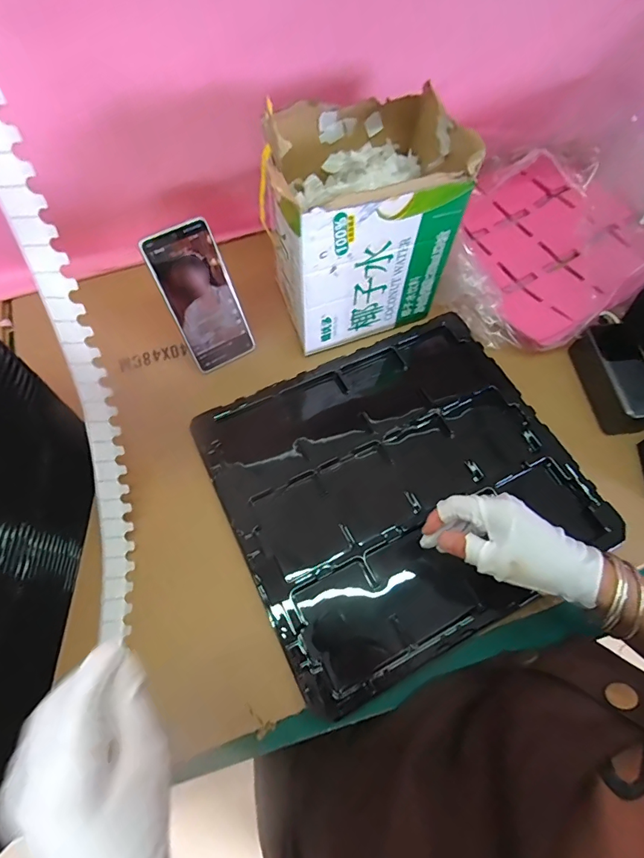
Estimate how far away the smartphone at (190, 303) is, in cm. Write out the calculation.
Edges: (169, 228), (229, 363)
Actual size across the view: about 17.3 cm
Size in the image = sqrt((229 - 169)^2 + (363 - 228)^2) = 148 px
Focal length: about 440 px
Distance from the camera = focal length * actual size / size in the image = 440 * 17.3 / 148 = 51.4 cm
